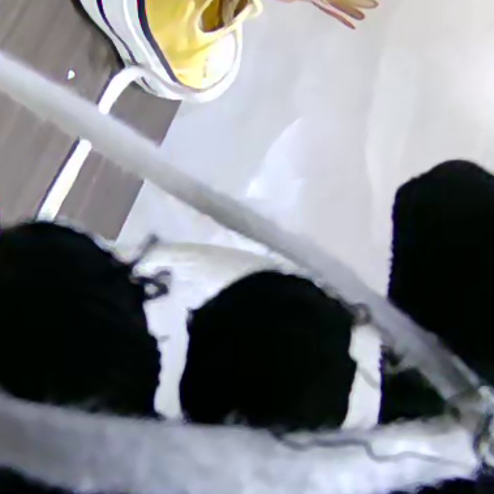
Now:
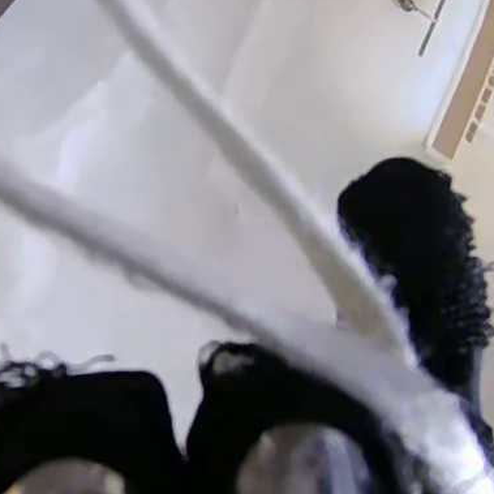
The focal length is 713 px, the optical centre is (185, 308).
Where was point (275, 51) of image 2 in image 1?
[404, 105]
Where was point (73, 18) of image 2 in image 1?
[218, 132]
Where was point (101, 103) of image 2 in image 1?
[259, 196]
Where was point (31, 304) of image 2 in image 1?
hidden
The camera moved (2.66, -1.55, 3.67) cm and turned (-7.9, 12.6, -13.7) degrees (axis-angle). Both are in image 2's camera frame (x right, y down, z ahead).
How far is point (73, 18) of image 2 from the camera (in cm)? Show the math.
In image 1: (218, 132)
Lens distortion: small
Without the rotation = (218, 132) rotated by (7.9, -12.6, 13.7) degrees = (115, 17)
Shift in x = 115 - 73 = 42 px
Pixels from centre = 115 - 185 = -70 px
Depth = (focal length * move right - pixels from centre * move ahead) / shift = (713 * 2.66 - (-70) * 3.67) / 42 = (1896.58 - (-256.9)) / 42 = 2153.48 / 42 = 51.3 cm
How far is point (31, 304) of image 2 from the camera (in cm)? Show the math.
In image 1: hidden, so can't triangulate
Depth ~ 47.0 cm
